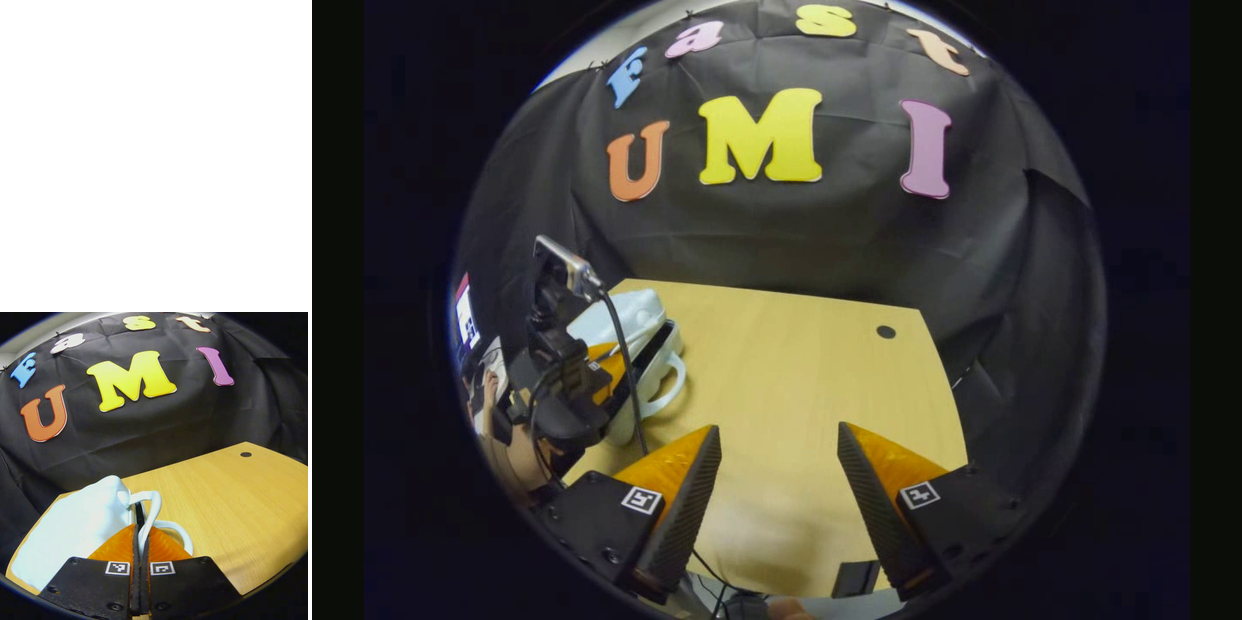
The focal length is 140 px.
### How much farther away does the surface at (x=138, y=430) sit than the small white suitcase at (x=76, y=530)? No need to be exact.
~414 millimeters.

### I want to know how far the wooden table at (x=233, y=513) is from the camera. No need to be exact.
~250 millimeters.

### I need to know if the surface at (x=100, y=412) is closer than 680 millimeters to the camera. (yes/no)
Yes.

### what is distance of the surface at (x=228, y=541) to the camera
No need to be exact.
~188 millimeters.

